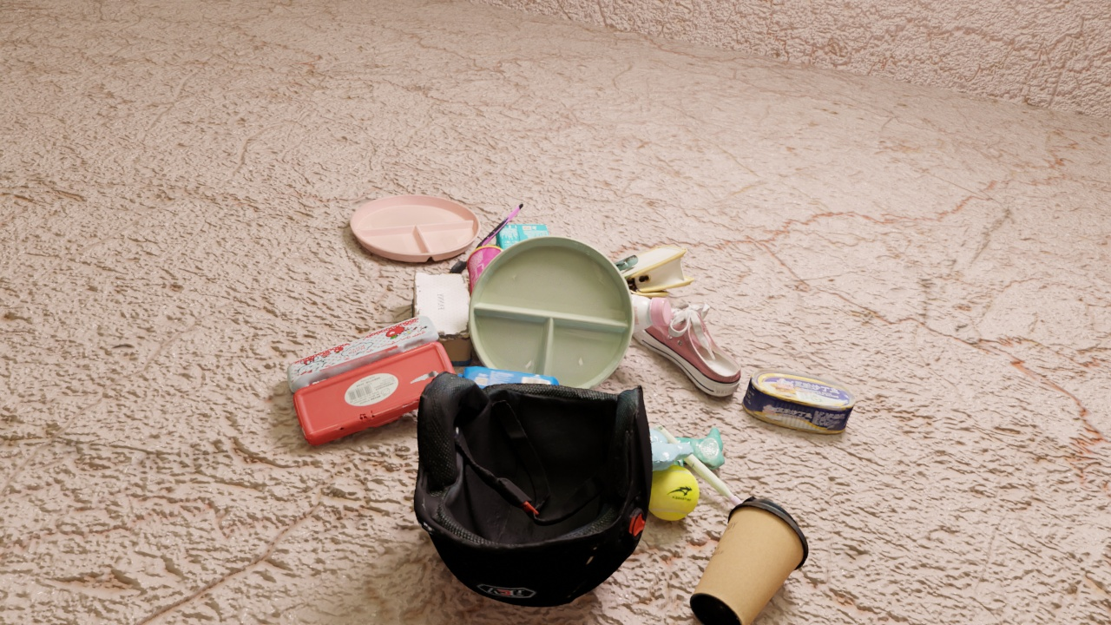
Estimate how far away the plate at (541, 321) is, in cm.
110.9
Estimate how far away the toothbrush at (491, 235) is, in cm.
137.3
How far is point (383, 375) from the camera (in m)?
0.99
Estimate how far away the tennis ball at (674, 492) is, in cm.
93.3
